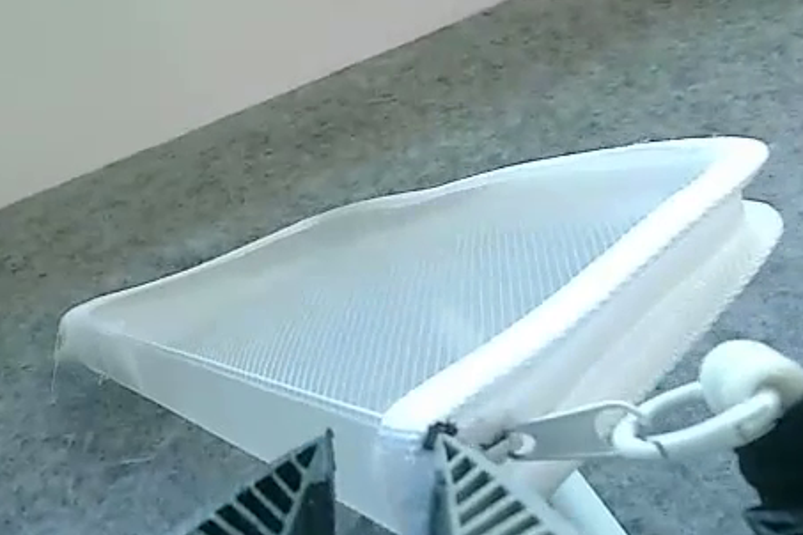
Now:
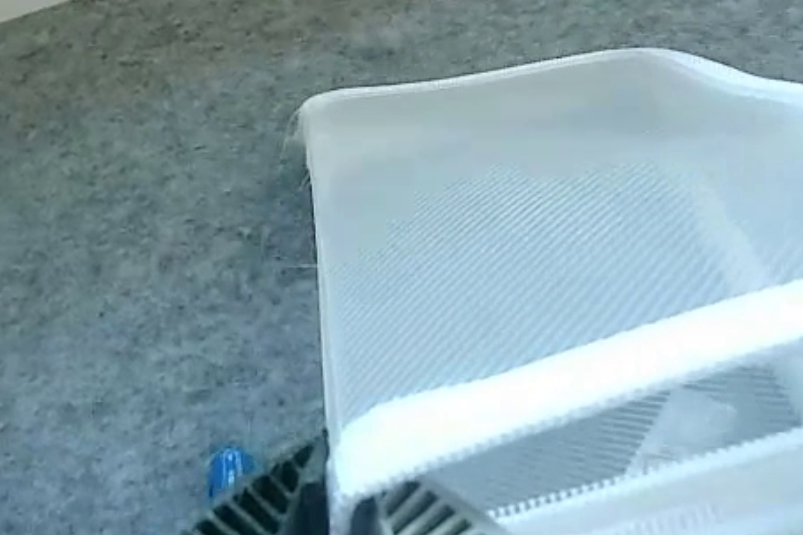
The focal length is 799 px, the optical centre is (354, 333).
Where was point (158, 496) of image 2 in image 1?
out of view
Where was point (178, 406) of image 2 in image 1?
out of view
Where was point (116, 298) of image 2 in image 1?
out of view
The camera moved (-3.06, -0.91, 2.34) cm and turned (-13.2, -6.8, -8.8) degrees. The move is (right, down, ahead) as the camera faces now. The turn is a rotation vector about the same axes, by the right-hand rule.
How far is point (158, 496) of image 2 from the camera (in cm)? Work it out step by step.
Match in image 1: out of view, so can't triangulate
Depth ≈ 23.6 cm
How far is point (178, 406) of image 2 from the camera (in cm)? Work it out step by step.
Match in image 1: out of view, so can't triangulate
Depth ≈ 25.3 cm
